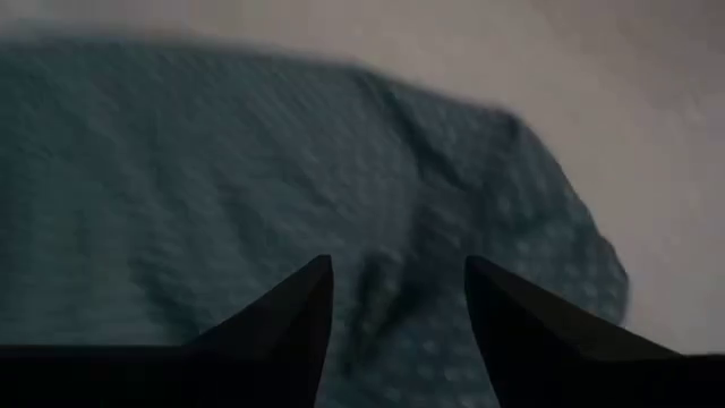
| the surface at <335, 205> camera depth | 185 mm |
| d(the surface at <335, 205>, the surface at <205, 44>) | 107 mm |
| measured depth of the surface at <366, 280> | 181 mm |
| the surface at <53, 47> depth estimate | 188 mm |
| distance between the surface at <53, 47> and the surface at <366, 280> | 200 mm |
